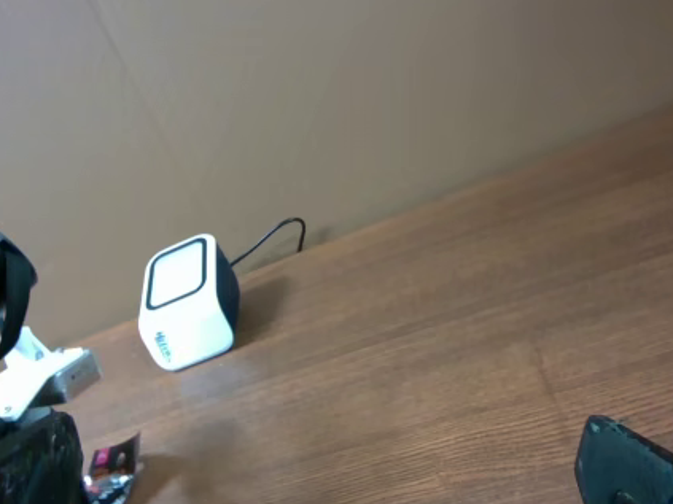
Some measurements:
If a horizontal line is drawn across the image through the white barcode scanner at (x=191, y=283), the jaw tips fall below it.
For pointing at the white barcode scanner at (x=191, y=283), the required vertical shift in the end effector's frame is down.
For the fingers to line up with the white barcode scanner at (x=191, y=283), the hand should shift 14.2cm left.
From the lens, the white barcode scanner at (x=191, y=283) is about 52.0cm away.
